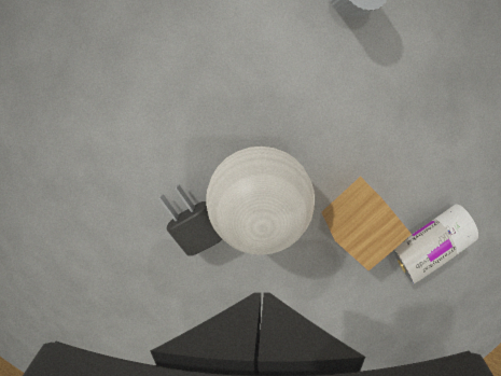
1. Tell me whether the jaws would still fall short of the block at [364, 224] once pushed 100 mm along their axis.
No
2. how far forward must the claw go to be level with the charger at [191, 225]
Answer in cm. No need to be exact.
Roughly 6 cm
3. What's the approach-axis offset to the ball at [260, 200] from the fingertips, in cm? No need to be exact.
Roughly 3 cm
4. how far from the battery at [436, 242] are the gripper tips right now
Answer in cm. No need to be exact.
Roughly 14 cm
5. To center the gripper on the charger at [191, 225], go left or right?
Left
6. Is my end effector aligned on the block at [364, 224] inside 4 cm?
No
